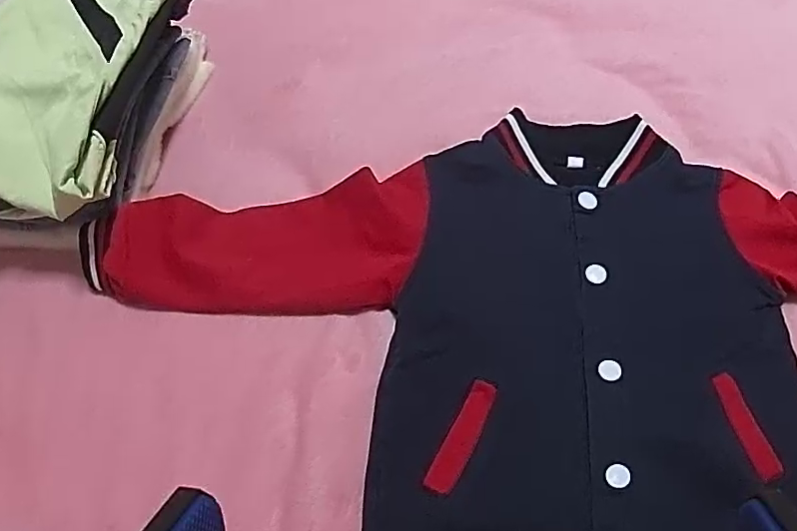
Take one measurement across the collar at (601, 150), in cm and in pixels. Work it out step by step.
True size ~ 15.2 cm
Edge pixels: (501, 144), (657, 154)
Size in the image = sqrt((657 - 501)**2 + (154 - 144)**2) = 156 px
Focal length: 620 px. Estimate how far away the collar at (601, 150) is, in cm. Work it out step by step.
Depth = focal length * true size / size in the image = 620 * 15.2 / 156 = 60.4 cm
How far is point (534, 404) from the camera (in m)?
0.438
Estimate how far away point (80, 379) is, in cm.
47.2
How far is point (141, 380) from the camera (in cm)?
47.2
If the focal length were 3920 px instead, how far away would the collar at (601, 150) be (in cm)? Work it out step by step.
Depth = focal length * true size / size in the image = 3920 * 15.2 / 156 = 381.9 cm
